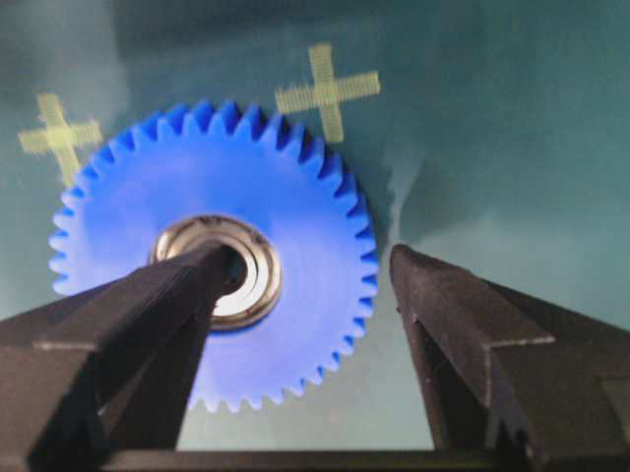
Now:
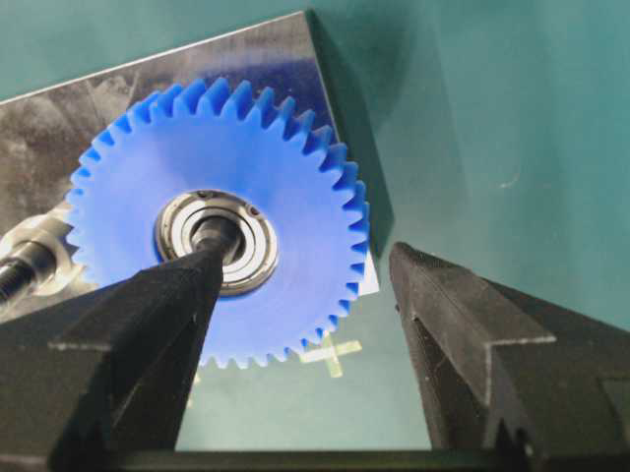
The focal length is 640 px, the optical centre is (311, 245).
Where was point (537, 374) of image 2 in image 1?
on the gripper
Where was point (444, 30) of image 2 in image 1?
out of view
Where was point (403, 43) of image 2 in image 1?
out of view
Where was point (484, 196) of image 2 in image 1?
out of view
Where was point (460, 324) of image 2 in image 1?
on the gripper
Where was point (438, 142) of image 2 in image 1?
out of view
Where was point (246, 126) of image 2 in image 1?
moved
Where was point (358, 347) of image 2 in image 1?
[377, 84]
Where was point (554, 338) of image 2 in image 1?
on the gripper
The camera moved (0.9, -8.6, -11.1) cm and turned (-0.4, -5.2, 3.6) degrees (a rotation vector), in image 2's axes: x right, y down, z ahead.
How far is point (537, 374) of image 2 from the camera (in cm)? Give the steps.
Match in image 1: it moves with the camera, so can't triangulate
Depth by eye ≈ 8.1 cm
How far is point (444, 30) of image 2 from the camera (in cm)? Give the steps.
Match in image 1: out of view, so can't triangulate
Depth by eye ≈ 21.5 cm
